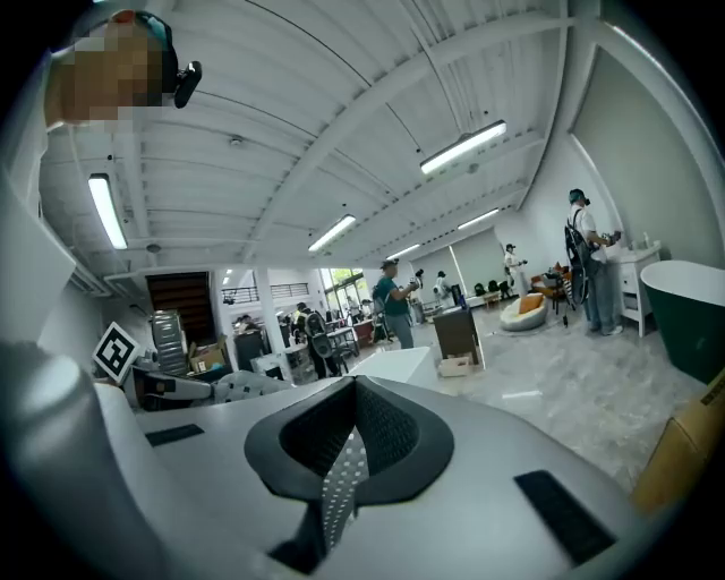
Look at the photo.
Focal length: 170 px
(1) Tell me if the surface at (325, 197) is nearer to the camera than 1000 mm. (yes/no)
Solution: no
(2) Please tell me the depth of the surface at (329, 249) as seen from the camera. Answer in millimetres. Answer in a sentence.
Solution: The surface at (329, 249) lies at roughly 4179 mm from the camera.
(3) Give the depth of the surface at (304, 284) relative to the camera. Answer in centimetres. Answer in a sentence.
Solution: The depth of the surface at (304, 284) is 488.7 cm.
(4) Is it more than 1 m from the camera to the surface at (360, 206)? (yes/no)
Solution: yes
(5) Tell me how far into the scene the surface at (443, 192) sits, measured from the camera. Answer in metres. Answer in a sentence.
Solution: The surface at (443, 192) has a depth from the camera of 3.136 m.
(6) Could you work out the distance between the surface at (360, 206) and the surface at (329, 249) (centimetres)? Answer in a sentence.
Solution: The surface at (360, 206) and the surface at (329, 249) sit about 149.7 cm from each other.
